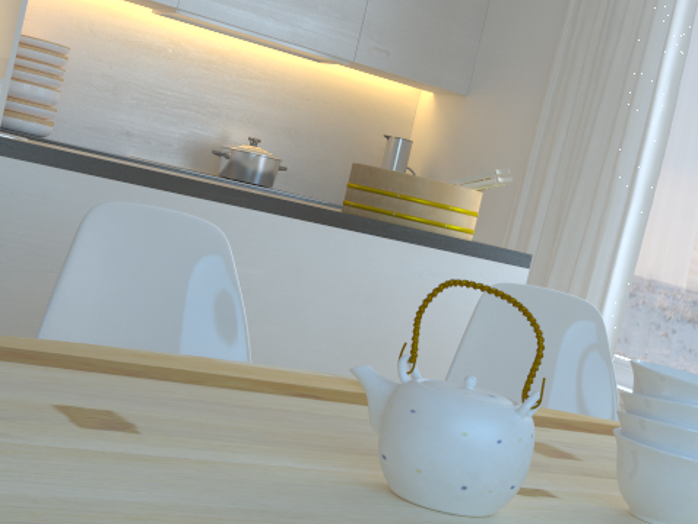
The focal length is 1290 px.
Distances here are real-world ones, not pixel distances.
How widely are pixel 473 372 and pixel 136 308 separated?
0.69m

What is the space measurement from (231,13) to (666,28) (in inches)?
66.7

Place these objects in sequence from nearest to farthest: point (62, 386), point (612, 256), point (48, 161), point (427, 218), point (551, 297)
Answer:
point (62, 386) < point (551, 297) < point (48, 161) < point (427, 218) < point (612, 256)

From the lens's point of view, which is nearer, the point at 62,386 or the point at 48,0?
the point at 62,386

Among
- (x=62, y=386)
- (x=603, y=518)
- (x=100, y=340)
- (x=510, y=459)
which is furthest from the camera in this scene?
(x=100, y=340)

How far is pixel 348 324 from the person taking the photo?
3.27 meters

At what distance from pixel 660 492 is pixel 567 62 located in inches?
155

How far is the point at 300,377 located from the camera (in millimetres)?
1836

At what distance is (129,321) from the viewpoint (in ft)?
7.22

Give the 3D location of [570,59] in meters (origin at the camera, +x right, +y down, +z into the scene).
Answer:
(0.88, -0.80, 5.06)

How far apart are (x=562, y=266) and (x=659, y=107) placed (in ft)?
2.26

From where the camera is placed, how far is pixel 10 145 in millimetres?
2792

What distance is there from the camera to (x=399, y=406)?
1194 millimetres

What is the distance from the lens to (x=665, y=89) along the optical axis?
4.59 metres

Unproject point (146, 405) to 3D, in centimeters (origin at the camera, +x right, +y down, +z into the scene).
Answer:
(-21, 15, 139)

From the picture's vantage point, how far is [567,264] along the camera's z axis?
4.78m

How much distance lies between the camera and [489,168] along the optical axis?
5.50 meters

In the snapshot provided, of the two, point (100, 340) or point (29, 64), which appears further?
point (29, 64)

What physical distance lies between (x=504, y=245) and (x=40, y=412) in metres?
4.07

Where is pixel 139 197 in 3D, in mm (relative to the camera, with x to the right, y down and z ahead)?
(-468, -144, 2948)

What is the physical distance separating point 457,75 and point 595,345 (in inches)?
128

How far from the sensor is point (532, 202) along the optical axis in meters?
5.10

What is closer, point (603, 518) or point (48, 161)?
point (603, 518)
